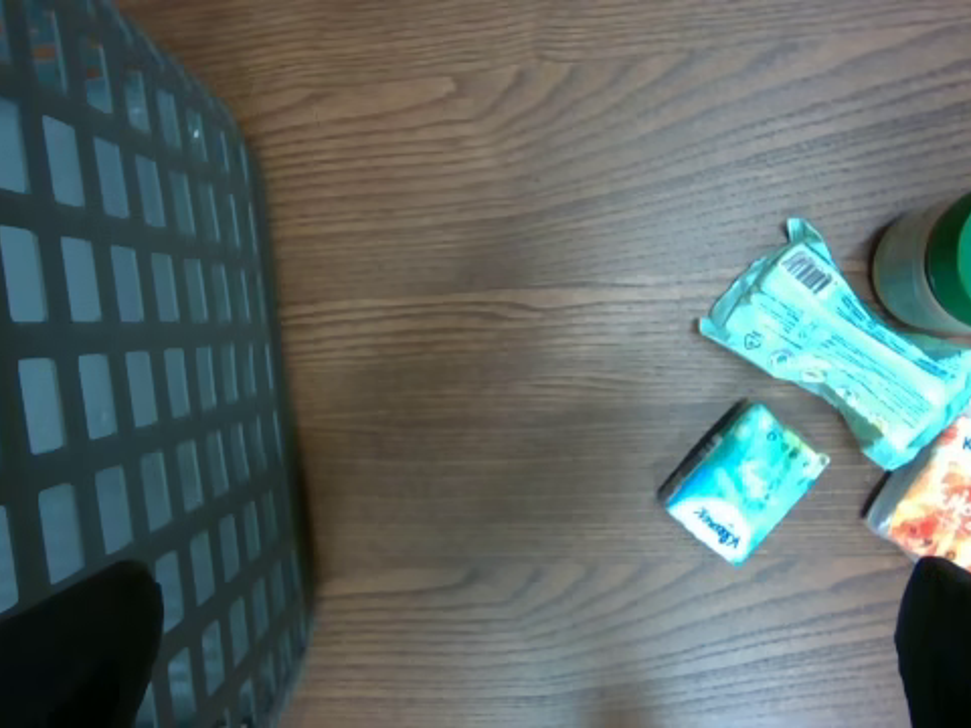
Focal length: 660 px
Is the small tissue pack's width under 100 mm? Yes or no?
=> Yes
dist the orange sachet at column 955, row 486 to the teal packet at column 840, row 354?
=> 89 mm
